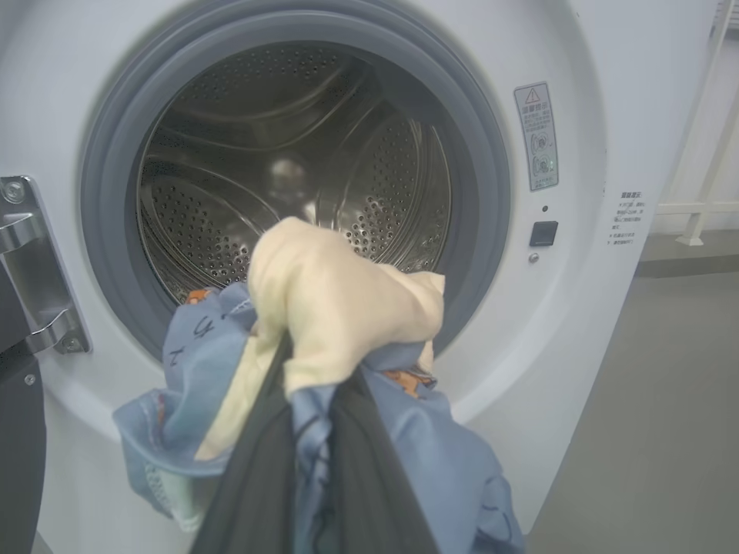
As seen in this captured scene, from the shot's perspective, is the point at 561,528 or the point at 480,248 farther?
the point at 561,528

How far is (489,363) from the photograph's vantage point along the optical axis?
1.291 feet

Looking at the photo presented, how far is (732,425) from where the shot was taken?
76.5 cm

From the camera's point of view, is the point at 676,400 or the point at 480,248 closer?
the point at 480,248

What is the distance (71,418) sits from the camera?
0.288 m

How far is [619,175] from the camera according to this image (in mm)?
315

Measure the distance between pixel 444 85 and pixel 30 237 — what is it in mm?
299

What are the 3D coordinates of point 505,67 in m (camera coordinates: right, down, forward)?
(0.094, -0.146, 0.269)

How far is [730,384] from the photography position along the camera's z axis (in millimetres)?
872

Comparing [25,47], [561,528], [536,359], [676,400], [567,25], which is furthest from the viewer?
[676,400]

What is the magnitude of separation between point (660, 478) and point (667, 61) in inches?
26.06

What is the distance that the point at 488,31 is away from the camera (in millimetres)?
255

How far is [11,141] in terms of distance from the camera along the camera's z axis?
20.6cm

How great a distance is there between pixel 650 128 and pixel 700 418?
29.20 inches

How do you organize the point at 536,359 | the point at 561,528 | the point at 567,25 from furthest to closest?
the point at 561,528 > the point at 536,359 > the point at 567,25

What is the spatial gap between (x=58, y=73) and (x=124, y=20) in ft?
0.172

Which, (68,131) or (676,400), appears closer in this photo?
(68,131)

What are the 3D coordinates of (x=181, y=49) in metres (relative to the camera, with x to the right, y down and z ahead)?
(-0.114, -0.139, 0.212)

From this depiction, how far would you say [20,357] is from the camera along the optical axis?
225 mm

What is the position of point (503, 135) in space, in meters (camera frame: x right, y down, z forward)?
(0.100, -0.106, 0.295)

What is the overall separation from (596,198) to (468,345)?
0.166m

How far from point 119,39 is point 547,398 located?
475 mm

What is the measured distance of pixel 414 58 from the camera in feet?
0.812
